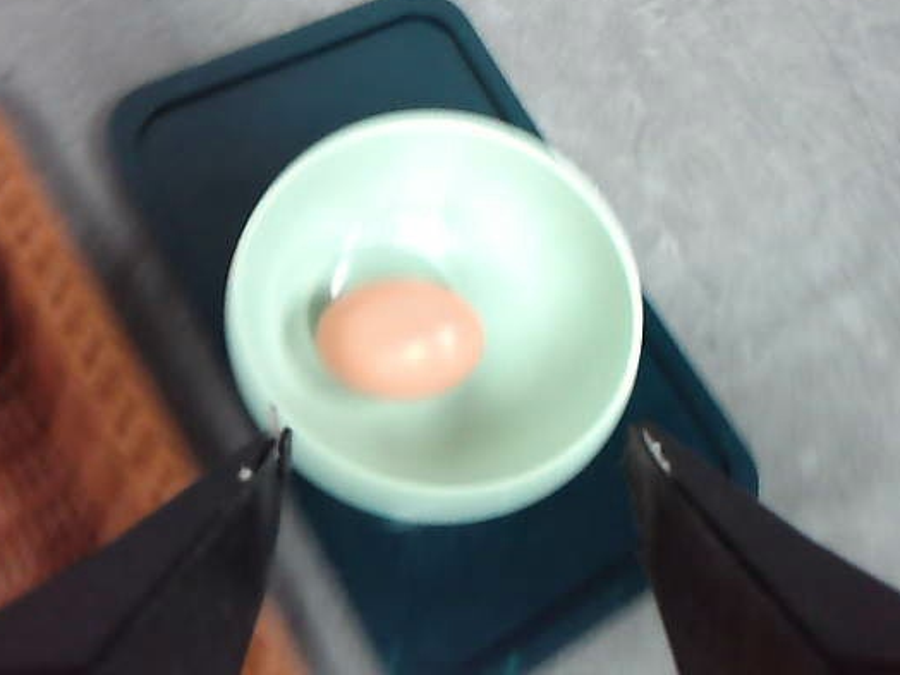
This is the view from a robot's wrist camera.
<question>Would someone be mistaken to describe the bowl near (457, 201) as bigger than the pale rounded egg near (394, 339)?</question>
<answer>No</answer>
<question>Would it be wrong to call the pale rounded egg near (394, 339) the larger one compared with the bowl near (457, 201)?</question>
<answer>Yes</answer>
